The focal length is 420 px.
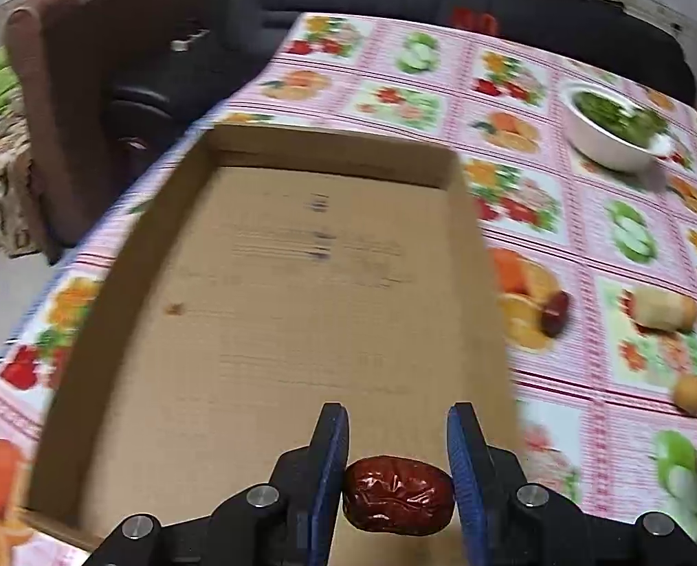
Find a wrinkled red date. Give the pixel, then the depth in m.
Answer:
(398,494), 0.102 m

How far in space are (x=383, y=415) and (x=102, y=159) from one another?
1416 millimetres

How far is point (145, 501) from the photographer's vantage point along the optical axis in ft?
0.525

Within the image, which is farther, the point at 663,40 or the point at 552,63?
the point at 663,40

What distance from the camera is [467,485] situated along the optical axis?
0.276 feet

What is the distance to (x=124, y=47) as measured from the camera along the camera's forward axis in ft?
3.605

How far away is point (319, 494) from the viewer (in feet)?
0.258

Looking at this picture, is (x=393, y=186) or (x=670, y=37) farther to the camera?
(x=670, y=37)

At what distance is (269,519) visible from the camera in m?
0.071

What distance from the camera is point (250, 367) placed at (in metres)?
0.212

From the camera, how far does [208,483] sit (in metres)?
0.169

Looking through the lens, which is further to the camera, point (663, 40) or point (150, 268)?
point (663, 40)

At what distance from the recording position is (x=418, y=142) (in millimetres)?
313

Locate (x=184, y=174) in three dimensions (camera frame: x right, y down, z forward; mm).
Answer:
(-121, -80, 288)

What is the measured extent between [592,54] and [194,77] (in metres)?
1.348

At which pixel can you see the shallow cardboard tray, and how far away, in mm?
(156, 275), 252 mm

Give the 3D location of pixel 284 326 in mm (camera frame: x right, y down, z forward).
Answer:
(-35, 24, 231)

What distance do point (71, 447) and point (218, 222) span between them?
180 mm

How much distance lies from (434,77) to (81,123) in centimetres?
113.9
